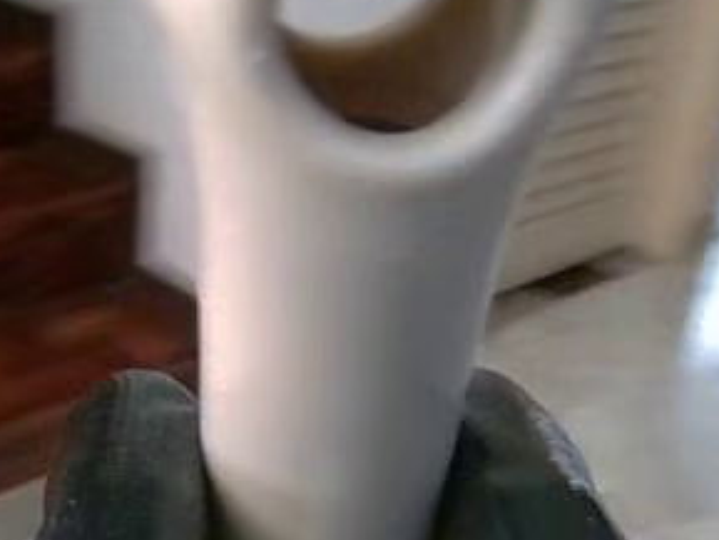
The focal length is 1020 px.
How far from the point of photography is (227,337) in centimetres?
7.3

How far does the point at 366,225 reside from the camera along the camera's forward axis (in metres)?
0.064

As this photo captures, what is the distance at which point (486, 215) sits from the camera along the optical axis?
68 millimetres

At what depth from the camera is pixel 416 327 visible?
7.0 cm

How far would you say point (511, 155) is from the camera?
0.218ft

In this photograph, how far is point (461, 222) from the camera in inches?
2.62

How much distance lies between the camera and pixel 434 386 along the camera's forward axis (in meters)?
0.074
